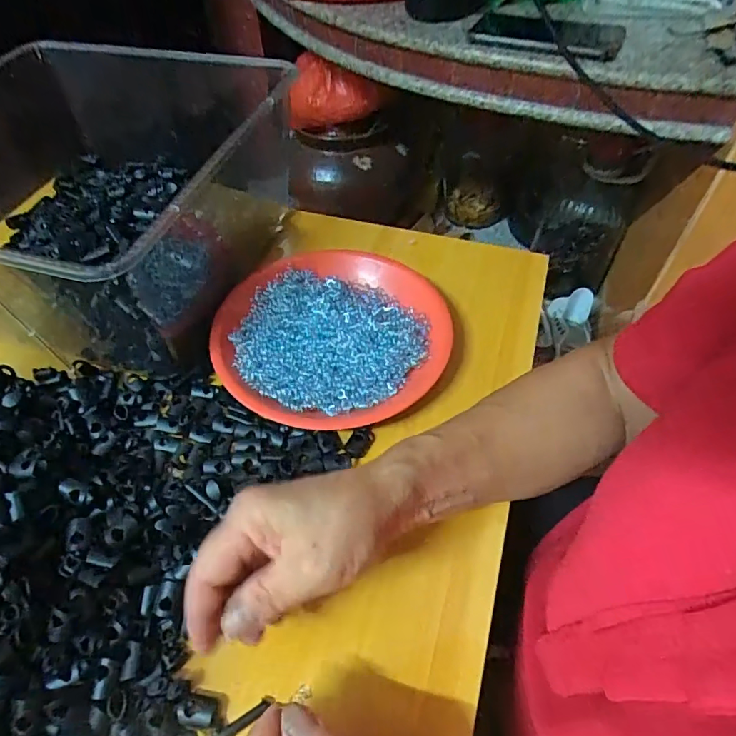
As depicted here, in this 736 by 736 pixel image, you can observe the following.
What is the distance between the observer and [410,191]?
3.958 ft

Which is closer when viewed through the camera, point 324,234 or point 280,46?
point 324,234

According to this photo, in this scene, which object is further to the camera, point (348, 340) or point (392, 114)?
point (392, 114)

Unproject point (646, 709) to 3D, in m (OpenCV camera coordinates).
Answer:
(0.106, 0.130, 0.189)

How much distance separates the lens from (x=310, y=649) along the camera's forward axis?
28.5 centimetres

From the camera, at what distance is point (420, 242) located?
530 mm

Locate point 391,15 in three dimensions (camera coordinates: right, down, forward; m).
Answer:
(0.031, -0.477, 0.701)

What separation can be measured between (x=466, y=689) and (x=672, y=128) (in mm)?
618

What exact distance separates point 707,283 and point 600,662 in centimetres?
21.6

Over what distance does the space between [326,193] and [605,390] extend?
34.18 inches

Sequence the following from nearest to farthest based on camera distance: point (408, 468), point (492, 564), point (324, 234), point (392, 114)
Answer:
point (408, 468) < point (492, 564) < point (324, 234) < point (392, 114)

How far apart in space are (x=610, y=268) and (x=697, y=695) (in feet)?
3.29

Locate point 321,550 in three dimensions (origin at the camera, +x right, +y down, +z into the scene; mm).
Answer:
(-22, 85, 227)

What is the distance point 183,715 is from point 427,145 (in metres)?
1.10

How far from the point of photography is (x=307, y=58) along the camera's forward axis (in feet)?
3.16

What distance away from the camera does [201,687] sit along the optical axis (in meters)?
0.27

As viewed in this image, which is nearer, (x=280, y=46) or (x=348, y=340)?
(x=348, y=340)

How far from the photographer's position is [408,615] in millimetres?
300

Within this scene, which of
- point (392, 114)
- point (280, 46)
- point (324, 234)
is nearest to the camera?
point (324, 234)

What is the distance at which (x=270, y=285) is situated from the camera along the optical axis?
44.1 cm

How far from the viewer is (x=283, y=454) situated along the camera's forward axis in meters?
0.36

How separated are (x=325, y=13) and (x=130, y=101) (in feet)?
1.01

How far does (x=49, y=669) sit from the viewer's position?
0.831 ft
